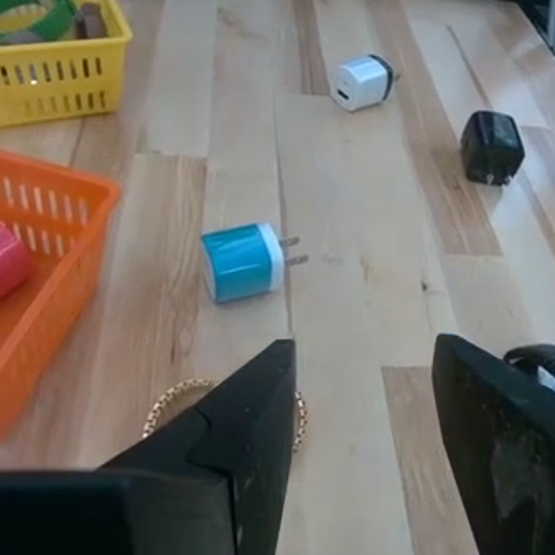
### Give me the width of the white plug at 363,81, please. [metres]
Around 0.046 meters, I'd say.

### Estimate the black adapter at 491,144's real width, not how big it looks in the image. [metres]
About 0.040 meters.

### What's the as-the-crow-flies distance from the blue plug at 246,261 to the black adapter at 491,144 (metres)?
0.185 meters or so.

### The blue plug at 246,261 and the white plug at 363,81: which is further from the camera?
The white plug, it's more distant.

